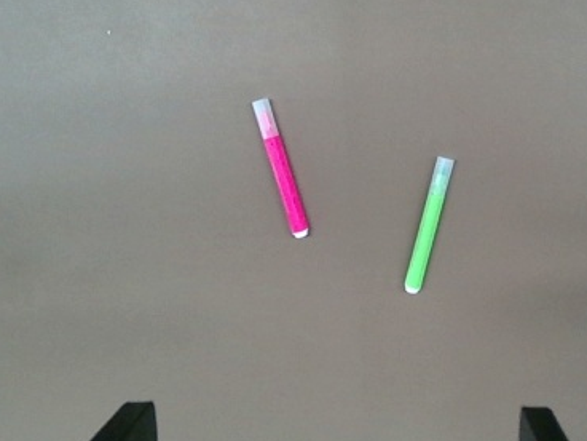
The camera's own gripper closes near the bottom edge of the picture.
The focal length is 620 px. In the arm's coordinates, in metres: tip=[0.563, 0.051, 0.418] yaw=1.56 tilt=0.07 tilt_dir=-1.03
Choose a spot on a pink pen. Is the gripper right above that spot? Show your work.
Pink pen: at (262, 107)
Going straight down, the gripper lands at: (395, 193)
Gap right in the image ≈ -0.121 m
Gap up in the image ≈ 0.081 m
Image right, in the arm's axes = (cos(yaw), sin(yaw)) = (cos(1.56), sin(1.56)) = (0.011, 1.000)
Image up, in the arm's axes = (-sin(yaw), cos(yaw)) = (-1.000, 0.011)
Move = gap right × image right + gap up × image up = -0.121 × (0.011, 1.000) + 0.081 × (-1.000, 0.011) = (-0.082, -0.120) m
New position = tip + move = (0.563, 0.051) + (-0.082, -0.120) = (0.481, -0.069) m
Distance to move = √((-0.082)² + (-0.120)²) = 0.145 m
Lined up (within 0.02 m)? 0.145 ≥ 0.02, so no
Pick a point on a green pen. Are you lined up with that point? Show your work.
Green pen: at (442, 166)
Going straight down, the gripper lands at: (395, 193)
Gap right in the image ≈ 0.043 m
Gap up in the image ≈ 0.024 m
Image right, in the arm's axes = (cos(yaw), sin(yaw)) = (cos(1.56), sin(1.56)) = (0.011, 1.000)
Image up, in the arm's axes = (-sin(yaw), cos(yaw)) = (-1.000, 0.011)
Move = gap right × image right + gap up × image up = 0.043 × (0.011, 1.000) + 0.024 × (-1.000, 0.011) = (-0.024, 0.043) m
New position = tip + move = (0.563, 0.051) + (-0.024, 0.043) = (0.539, 0.094) m
Distance to move = √((-0.024)² + 0.043²) = 0.049 m
Lined up (within 0.02 m)? 0.049 ≥ 0.02, so no
